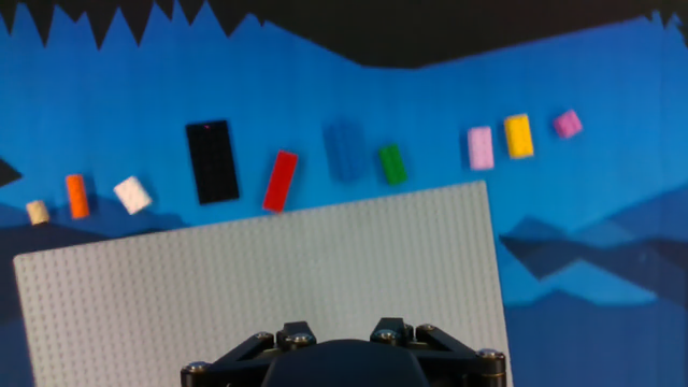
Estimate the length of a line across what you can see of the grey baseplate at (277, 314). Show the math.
Real span: about 38.4 cm
Edge pixels: (31, 350), (499, 283)
Span in the image = sqrt((499 - 31)^2 + (350 - 283)^2) = 473 px
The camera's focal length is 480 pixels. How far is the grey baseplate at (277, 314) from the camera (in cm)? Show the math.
Distance = focal length * real span / span in the image = 480 * 38.4 / 473 = 39.0 cm
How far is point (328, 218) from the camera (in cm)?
40.1
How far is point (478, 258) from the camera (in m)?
0.414
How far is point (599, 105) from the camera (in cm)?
42.0
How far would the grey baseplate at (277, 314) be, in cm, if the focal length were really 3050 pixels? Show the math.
Distance = focal length * real span / span in the image = 3050 * 38.4 / 473 = 247.6 cm
